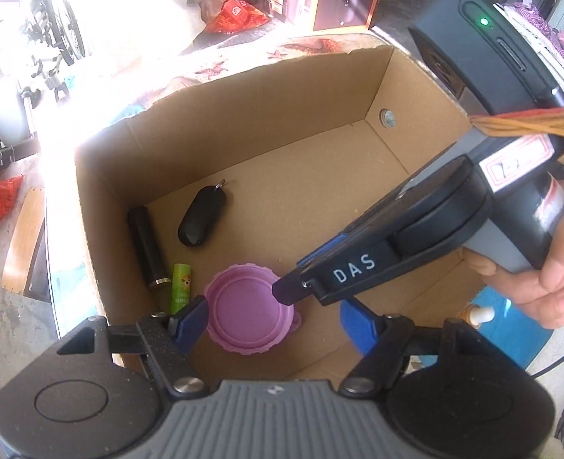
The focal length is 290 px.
**Question:** For this image, determine the depth of pixel (378, 115).
a: 16.3 cm
b: 8.4 cm
c: 62.0 cm
d: 31.8 cm
**Answer:** d

**Question:** What's the range from the camera to the cardboard box near (310, 155)?
a: 61.0 cm
b: 31.1 cm
c: 8.1 cm
d: 15.9 cm
**Answer:** b

**Question:** Any idea how far the black key fob near (202, 221) is from the cardboard box near (310, 155)?
a: 13.8 cm
b: 6.6 cm
**Answer:** a

**Question:** What's the distance from my viewpoint to the black key fob near (202, 221)?
a: 25.8 cm
b: 13.1 cm
**Answer:** a

